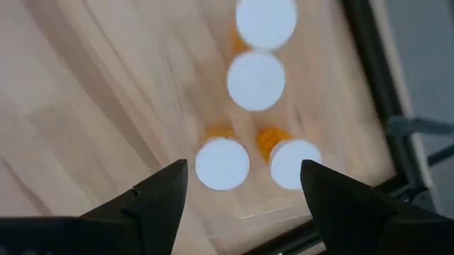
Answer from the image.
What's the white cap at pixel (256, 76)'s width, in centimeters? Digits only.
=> 4.6
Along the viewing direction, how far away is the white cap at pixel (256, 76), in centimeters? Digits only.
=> 18.0
